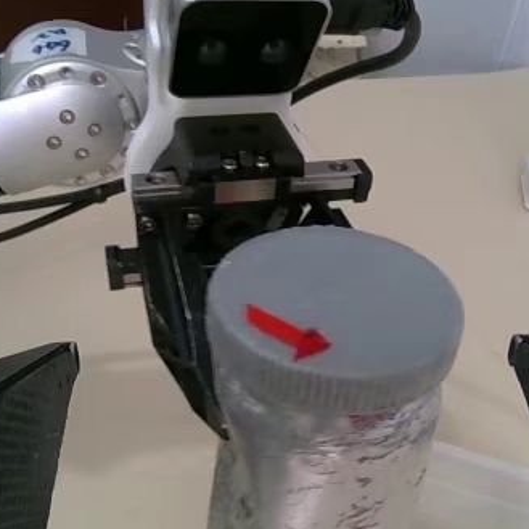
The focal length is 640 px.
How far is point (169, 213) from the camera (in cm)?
19.0
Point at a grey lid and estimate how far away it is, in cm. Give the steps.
Location: (385, 307)
Opposite edges: (208, 319), (462, 319)
Size in pixels = 462 − 208 = 254 px
True size ≈ 4.7 cm
Depth = focal length × true size ÷ size in pixels = 640 × 4.7 ÷ 254 = 11.8 cm
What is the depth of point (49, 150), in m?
0.25
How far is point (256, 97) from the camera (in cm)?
19.3
